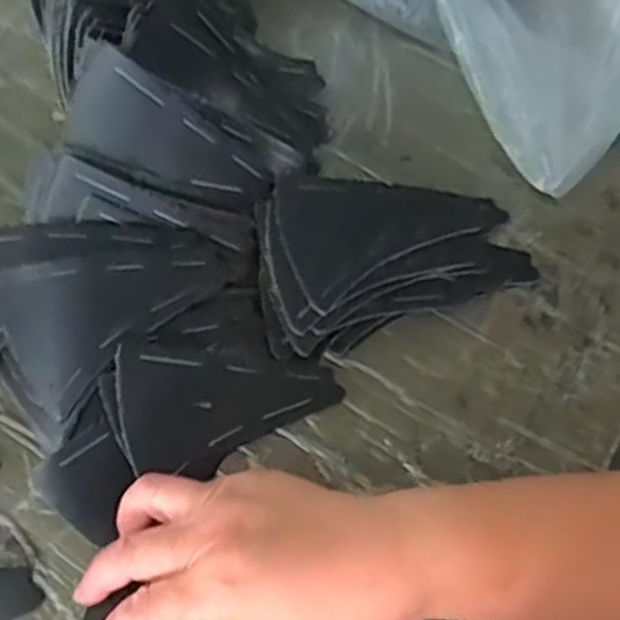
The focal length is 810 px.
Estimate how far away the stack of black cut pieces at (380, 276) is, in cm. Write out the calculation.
Edges: (259, 283), (535, 267)
Actual size ≈ 16.5 cm
Apparent size = √((535 - 259)² + (283 - 267)²) = 276 px
Distance from the camera = focal length × actual size / apparent size = 810 × 16.5 / 276 = 48.4 cm
